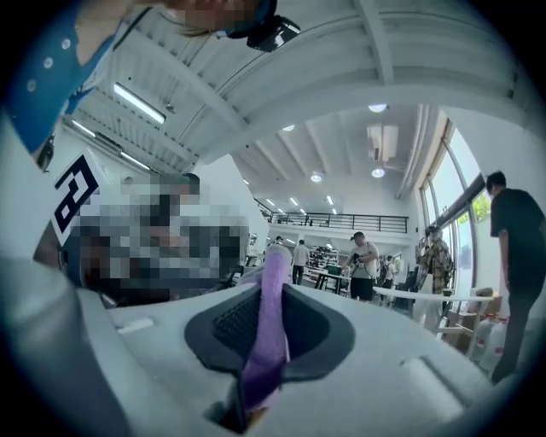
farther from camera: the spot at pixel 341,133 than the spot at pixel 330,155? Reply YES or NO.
NO
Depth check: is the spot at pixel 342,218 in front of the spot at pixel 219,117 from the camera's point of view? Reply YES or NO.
NO
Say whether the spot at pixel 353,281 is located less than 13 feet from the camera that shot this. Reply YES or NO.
YES
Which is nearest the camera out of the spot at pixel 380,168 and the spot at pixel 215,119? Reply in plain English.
When the spot at pixel 380,168 and the spot at pixel 215,119 are compared by distance to the camera, the closer is the spot at pixel 215,119.
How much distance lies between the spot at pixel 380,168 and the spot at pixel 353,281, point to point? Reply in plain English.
Straight-line distance, the spot at pixel 380,168 to the spot at pixel 353,281: 18.1 feet.
